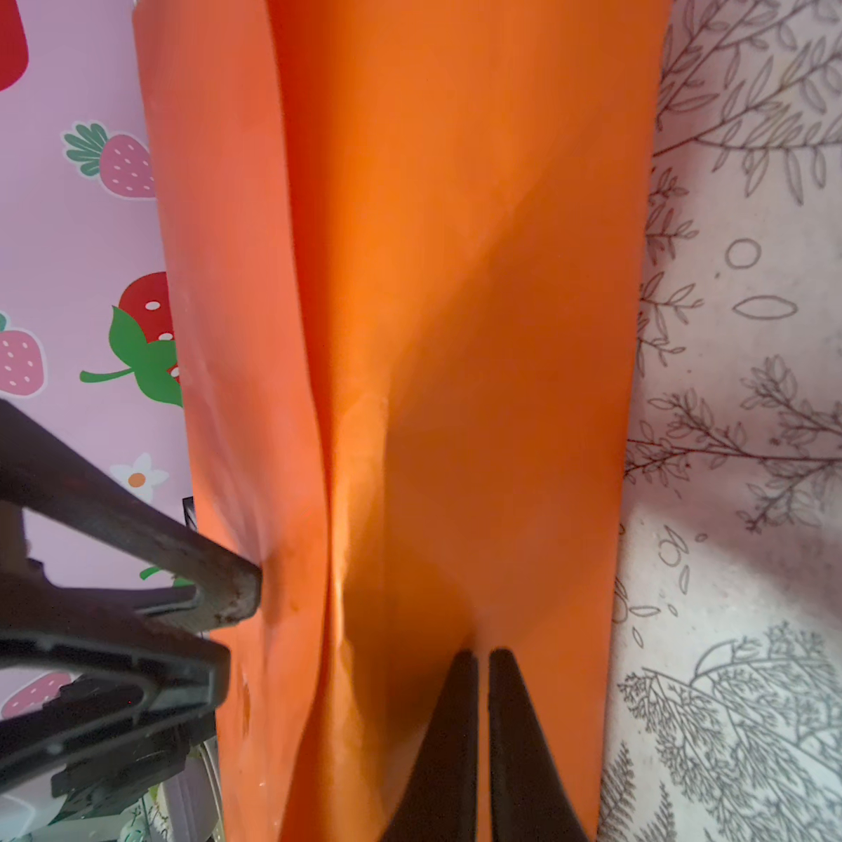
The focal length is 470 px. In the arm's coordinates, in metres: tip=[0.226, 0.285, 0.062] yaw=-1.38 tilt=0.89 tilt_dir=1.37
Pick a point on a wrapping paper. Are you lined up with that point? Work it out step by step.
Wrapping paper: pixel (469, 118)
Where the gripper would land if lowered vertically: (549, 642)
Offset right in the picture ~ 0.008 m, ignoring height (the point only appears left of the landing spot because of the viewpoint)
Offset up in the picture ~ 0.093 m
Picture right, in the arm's axes = (cos(yaw), sin(yaw)) = (cos(-1.38), sin(-1.38)) = (0.190, -0.982)
Picture up, in the arm's axes = (-sin(yaw), cos(yaw)) = (0.982, 0.190)
Move = offset right * picture right + offset up * picture up = 0.008 * (0.190, -0.982) + 0.093 * (0.982, 0.190) = (0.093, 0.010) m
New position = tip + move = (0.226, 0.285) + (0.093, 0.010) = (0.319, 0.295) m
Length of the move = sqrt(0.093**2 + 0.010**2) = 0.094 m
Lined up (within 0.02 m)? 0.094 >= 0.02, so no
